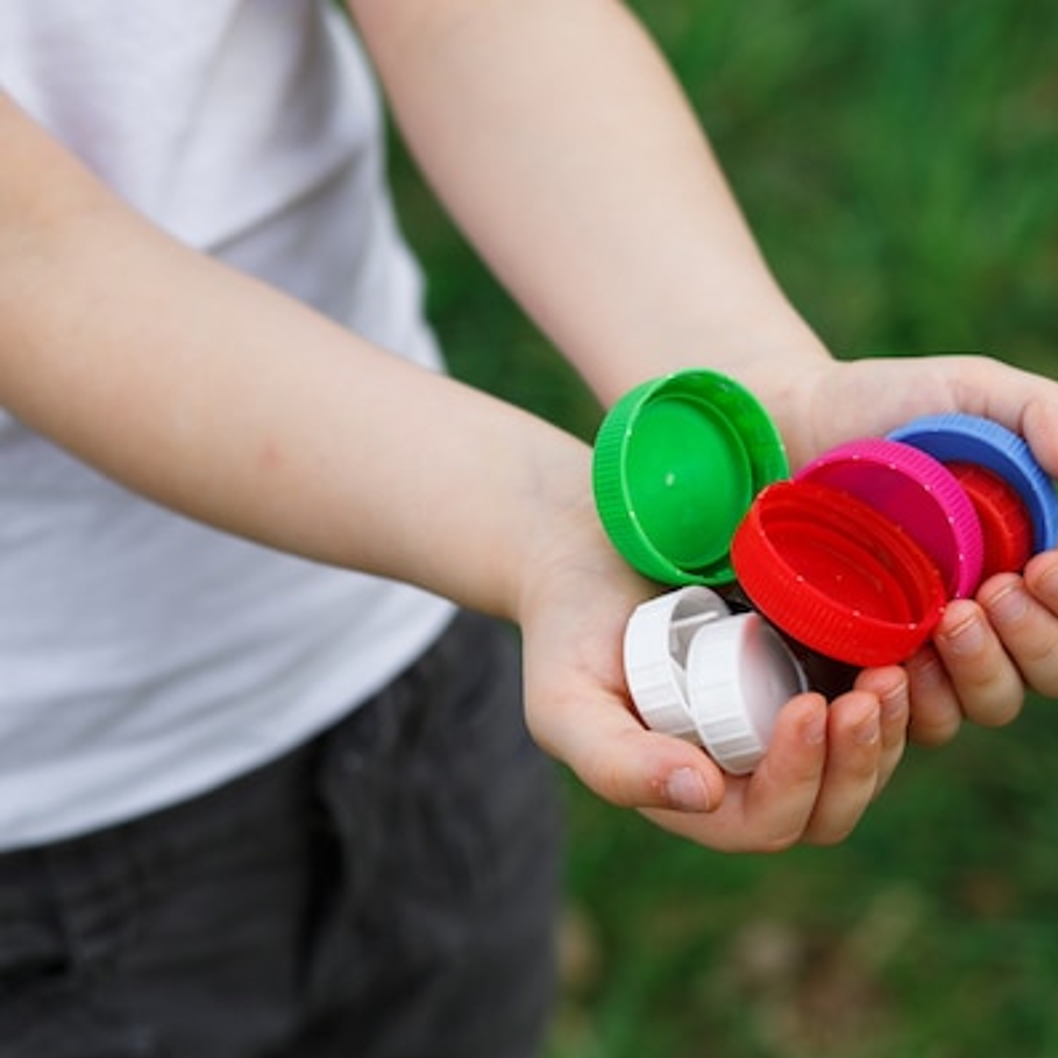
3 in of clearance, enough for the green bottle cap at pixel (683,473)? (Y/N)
Y
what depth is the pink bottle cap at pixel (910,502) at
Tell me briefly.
Approximately 22.1 in.
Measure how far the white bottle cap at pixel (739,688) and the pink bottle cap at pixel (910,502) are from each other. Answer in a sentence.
It's about 2.0 in.
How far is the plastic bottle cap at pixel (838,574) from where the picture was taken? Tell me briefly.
Approximately 22.7 in.
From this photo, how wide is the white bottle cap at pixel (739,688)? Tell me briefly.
Close to 1.1 in.
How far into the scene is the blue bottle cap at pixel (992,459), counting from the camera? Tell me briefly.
Roughly 22.2 in from the viewpoint.
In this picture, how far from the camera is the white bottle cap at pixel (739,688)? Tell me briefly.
21.1 in from the camera.
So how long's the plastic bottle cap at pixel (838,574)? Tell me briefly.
around 1.5 in
